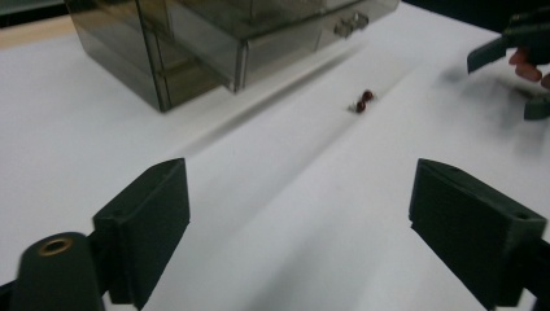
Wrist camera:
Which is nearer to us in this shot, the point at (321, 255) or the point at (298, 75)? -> The point at (321, 255).
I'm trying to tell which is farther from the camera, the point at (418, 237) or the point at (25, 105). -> The point at (25, 105).
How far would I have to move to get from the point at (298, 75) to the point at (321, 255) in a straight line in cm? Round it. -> ~20cm.
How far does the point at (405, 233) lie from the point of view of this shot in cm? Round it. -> ~18cm.
